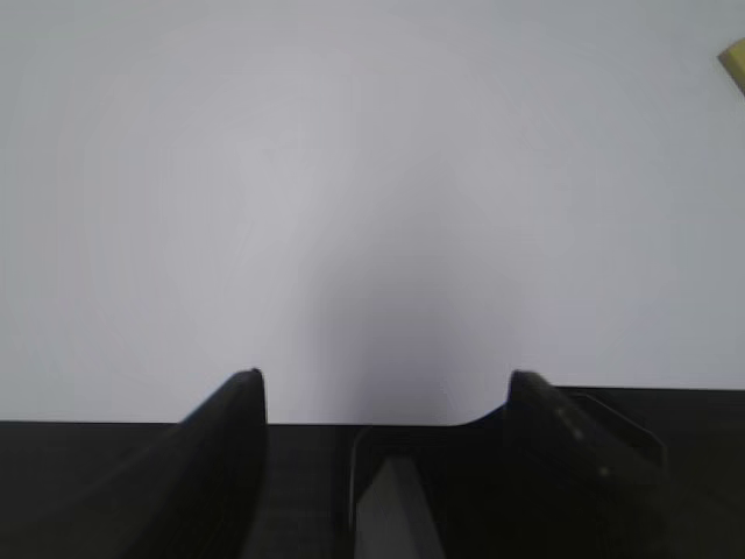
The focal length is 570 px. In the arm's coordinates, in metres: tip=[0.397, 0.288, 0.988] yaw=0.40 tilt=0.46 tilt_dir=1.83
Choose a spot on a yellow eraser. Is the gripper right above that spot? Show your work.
Yellow eraser: at (733, 57)
Where the gripper would land: (353, 346)
Error right in the picture ≈ 0.229 m
Error up in the picture ≈ 0.175 m
Picture right, in the arm's axes = (cos(yaw), sin(yaw)) = (cos(0.40), sin(0.40)) = (0.921, 0.389)
Picture up, in the arm's axes = (-sin(yaw), cos(yaw)) = (-0.389, 0.921)
Move = error right × picture right + error up × picture up = 0.229 × (0.921, 0.389) + 0.175 × (-0.389, 0.921) = (0.143, 0.250) m
Goal = tip + move = (0.397, 0.288) + (0.143, 0.250) = (0.540, 0.538) m
Length of the move = √(0.143² + 0.250²) = 0.288 m
Lined up (within 0.02 m)? 0.288 ≥ 0.02, so no
